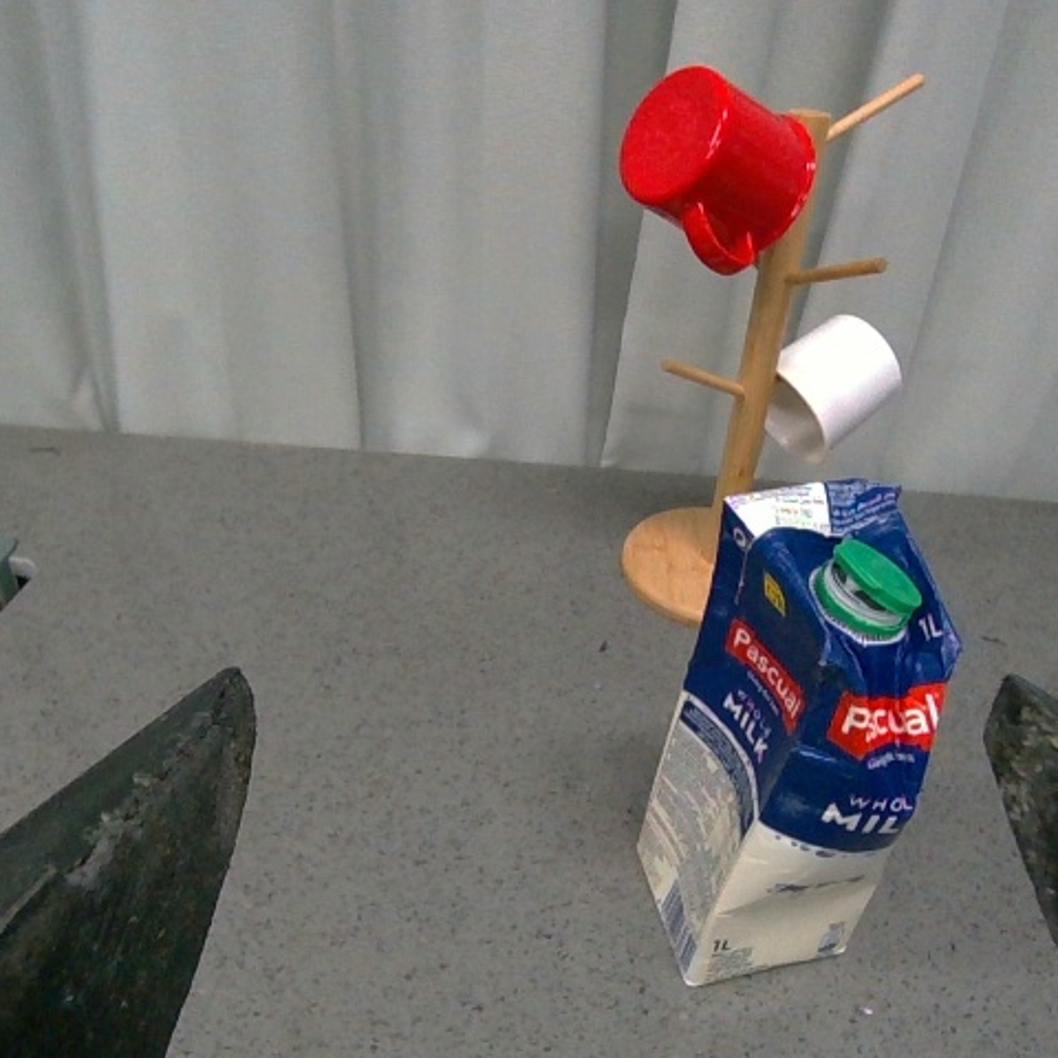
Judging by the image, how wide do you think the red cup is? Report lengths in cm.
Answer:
9.4 cm
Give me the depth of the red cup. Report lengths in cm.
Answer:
39.5 cm
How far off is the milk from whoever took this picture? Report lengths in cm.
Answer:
27.3 cm
